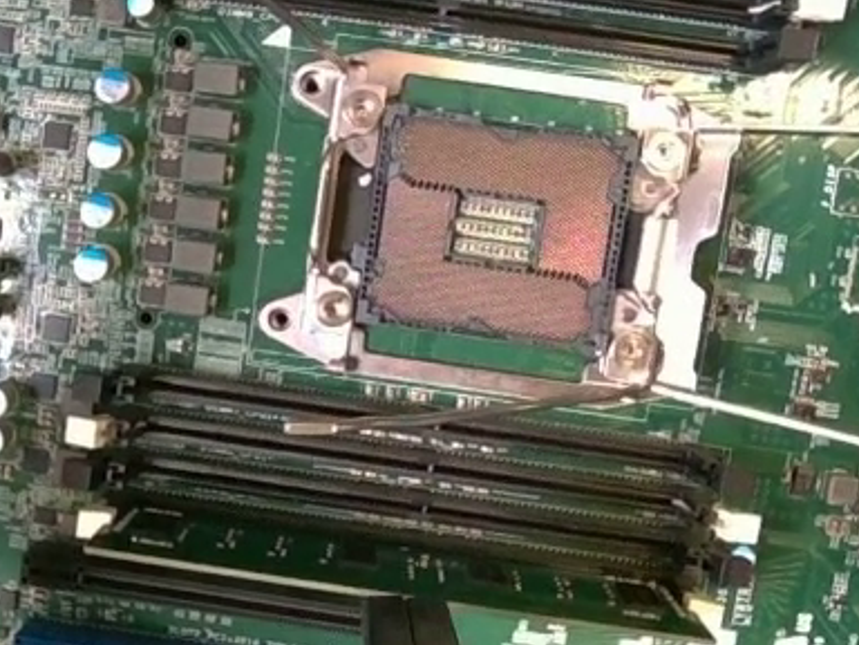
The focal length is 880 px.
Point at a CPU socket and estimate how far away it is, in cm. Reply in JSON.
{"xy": [486, 234], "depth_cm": 20.8}
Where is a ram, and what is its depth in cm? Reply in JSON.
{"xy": [298, 549], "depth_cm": 20.0}
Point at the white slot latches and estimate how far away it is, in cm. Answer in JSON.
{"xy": [92, 522], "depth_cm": 19.8}
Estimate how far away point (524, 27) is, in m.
0.201
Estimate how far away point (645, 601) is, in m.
0.199
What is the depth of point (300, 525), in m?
0.214
